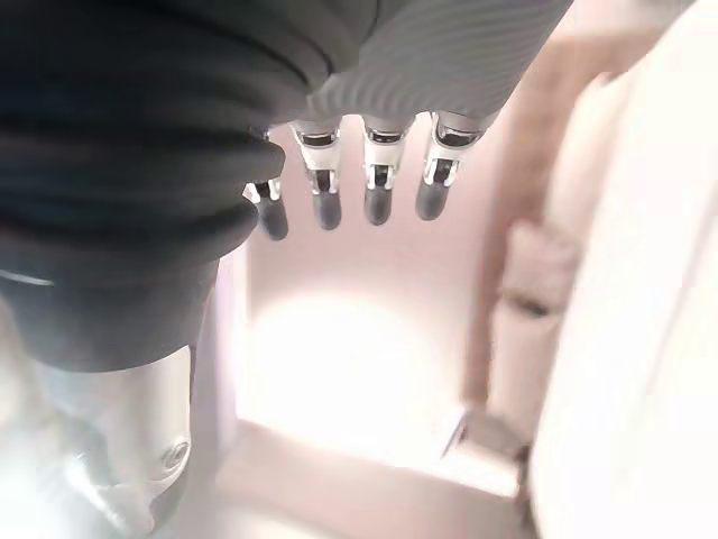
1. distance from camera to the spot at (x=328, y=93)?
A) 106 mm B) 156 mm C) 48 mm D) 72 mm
D
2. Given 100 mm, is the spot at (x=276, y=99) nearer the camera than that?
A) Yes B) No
A
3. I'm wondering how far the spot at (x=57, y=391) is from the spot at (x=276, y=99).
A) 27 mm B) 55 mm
B
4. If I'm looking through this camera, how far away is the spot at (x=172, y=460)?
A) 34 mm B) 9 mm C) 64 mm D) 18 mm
C
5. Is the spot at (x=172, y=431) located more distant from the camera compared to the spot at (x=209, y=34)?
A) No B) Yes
B
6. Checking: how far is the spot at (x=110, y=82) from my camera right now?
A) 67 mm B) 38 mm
B
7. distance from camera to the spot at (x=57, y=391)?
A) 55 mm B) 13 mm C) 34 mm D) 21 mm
A
